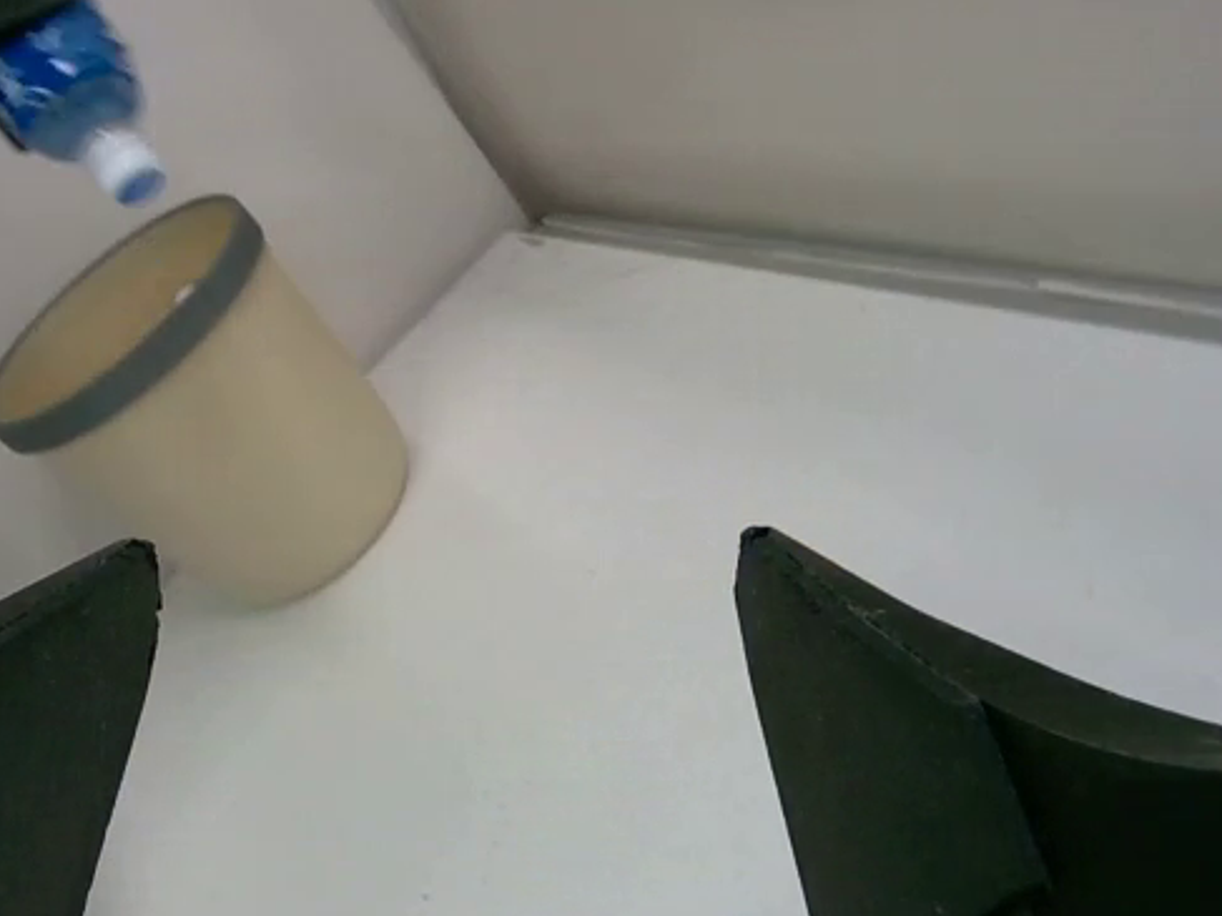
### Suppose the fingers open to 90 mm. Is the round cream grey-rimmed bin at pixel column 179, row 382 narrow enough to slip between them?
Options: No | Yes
No

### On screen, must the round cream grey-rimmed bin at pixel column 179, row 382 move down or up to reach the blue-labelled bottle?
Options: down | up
up

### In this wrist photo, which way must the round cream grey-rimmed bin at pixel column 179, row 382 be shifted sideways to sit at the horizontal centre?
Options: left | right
right

